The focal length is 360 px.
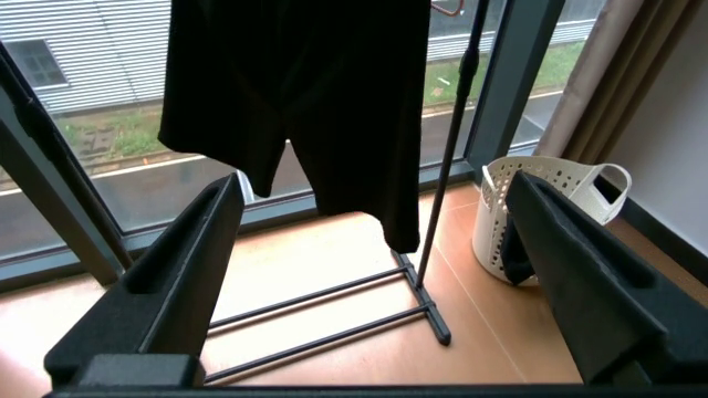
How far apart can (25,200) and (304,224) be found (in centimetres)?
89.7

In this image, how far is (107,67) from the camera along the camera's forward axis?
0.947 meters

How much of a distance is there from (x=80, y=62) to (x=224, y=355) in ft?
2.950

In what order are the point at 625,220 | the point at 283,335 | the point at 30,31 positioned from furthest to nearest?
the point at 625,220 > the point at 283,335 > the point at 30,31

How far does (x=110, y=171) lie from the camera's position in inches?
44.33

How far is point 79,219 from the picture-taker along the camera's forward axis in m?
1.130

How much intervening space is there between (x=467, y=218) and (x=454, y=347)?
2.003 feet

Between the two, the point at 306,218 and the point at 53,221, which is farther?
the point at 306,218

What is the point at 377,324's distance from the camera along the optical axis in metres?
1.139

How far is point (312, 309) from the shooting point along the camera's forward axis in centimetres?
119.3

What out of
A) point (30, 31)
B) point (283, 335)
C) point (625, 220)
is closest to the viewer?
point (30, 31)

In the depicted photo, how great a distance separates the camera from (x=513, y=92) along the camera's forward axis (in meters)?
1.305

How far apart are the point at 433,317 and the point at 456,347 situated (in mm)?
109

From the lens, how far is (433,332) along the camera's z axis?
1138mm

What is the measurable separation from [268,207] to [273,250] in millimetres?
170

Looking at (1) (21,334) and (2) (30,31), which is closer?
(2) (30,31)

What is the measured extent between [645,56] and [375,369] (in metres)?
1.315

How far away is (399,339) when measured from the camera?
3.677ft

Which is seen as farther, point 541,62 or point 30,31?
point 541,62

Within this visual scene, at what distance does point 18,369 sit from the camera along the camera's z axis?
1.052 metres

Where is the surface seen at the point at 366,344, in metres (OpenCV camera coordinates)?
(0.047, 0.446, 1.108)

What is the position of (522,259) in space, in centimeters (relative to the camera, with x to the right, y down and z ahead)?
(52.3, 18.2, 109.7)

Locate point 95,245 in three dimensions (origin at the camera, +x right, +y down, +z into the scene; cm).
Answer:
(-85.4, 15.5, 119.2)
